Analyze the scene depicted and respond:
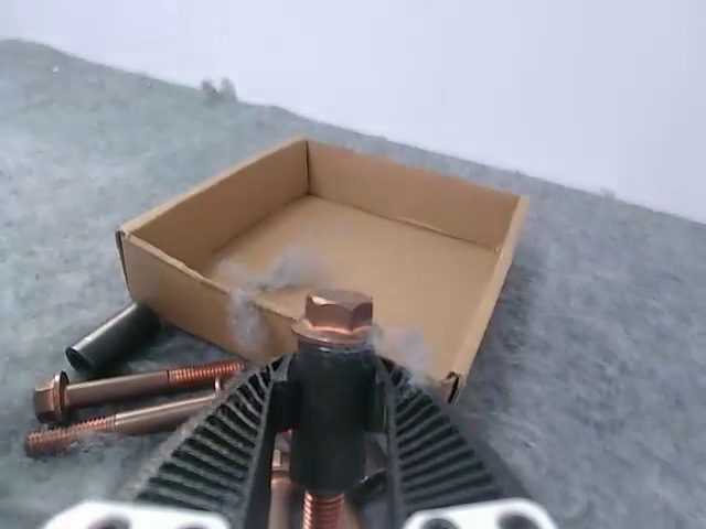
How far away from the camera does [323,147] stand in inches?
12.20

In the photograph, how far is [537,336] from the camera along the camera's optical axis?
0.794 feet

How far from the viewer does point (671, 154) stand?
0.367 metres

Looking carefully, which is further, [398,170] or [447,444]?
[398,170]

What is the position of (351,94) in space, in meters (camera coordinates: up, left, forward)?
(0.149, 0.011, 0.435)

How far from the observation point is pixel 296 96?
45.7 centimetres

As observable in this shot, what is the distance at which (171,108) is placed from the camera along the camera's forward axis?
17.36 inches

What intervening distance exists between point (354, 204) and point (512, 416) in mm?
170

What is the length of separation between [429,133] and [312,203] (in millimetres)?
155

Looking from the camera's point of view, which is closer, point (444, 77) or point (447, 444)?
point (447, 444)

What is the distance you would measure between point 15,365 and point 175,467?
6.57 inches

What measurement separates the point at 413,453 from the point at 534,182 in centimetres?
34.5

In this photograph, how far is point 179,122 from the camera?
0.417 m

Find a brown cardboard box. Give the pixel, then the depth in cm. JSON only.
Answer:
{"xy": [222, 209], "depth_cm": 26.3}

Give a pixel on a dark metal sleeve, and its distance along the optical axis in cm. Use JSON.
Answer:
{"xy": [328, 412], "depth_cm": 11.0}

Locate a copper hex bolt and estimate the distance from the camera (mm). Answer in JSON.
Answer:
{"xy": [337, 313], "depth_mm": 112}

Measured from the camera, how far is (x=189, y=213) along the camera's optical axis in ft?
0.789

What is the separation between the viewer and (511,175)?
15.87 inches

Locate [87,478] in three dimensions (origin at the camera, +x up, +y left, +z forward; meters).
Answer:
(-0.073, 0.094, 0.169)
